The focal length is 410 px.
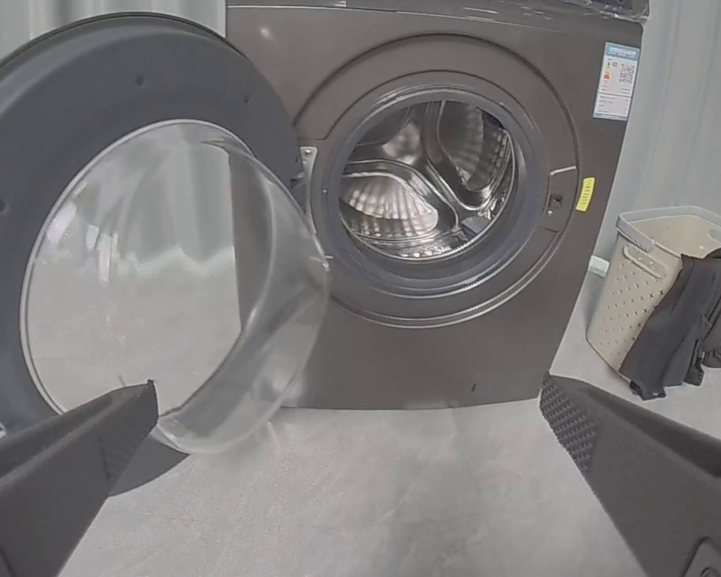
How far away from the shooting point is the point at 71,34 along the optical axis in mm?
197

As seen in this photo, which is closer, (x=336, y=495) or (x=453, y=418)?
(x=336, y=495)

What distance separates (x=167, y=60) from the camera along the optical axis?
25.8cm

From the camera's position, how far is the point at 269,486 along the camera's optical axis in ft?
2.27

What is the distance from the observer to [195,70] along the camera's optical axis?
0.29 meters

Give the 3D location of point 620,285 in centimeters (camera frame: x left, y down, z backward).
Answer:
(-60.6, 1.9, -88.6)

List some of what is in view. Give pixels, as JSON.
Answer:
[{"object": "open door", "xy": [105, 242]}]

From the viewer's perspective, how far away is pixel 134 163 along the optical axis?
0.880ft

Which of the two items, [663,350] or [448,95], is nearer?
[448,95]

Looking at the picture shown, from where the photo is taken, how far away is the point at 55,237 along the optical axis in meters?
0.23

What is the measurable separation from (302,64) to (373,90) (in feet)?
0.33

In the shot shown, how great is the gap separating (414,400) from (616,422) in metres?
0.76

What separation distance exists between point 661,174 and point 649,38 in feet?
1.58

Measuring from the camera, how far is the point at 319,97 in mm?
487

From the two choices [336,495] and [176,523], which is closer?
[176,523]

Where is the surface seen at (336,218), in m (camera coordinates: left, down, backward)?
(0.035, -0.099, -0.578)

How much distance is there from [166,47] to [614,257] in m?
0.99

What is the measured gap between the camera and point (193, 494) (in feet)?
2.16
